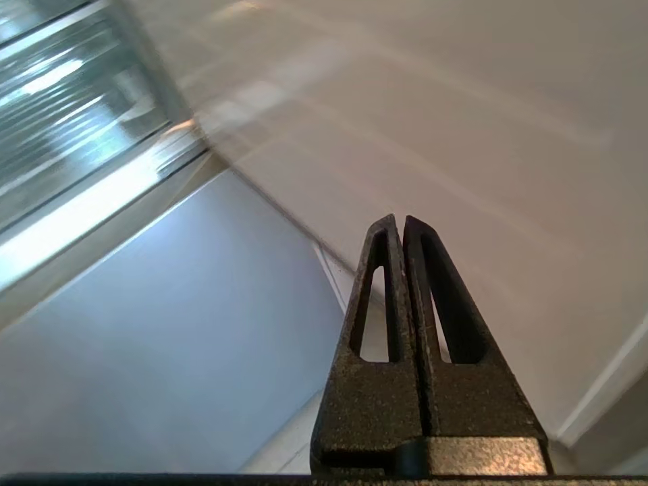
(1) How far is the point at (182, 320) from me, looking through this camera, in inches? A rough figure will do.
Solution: 29 inches
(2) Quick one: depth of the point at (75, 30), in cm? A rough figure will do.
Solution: 52 centimeters
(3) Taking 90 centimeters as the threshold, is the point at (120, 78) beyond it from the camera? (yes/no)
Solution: no
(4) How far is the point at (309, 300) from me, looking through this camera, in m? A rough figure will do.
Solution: 0.94 meters
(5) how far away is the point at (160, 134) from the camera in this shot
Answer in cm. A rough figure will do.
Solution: 64 centimeters
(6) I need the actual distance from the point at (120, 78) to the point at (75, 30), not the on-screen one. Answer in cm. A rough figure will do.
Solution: 7 centimeters
